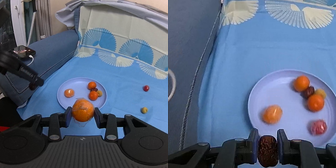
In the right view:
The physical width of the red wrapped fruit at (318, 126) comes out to 3.5 centimeters.
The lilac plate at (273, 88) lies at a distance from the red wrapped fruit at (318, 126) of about 13.2 centimeters.
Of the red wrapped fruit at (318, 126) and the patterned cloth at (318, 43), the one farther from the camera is the patterned cloth.
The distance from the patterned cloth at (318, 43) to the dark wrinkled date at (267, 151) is 44.9 centimeters.
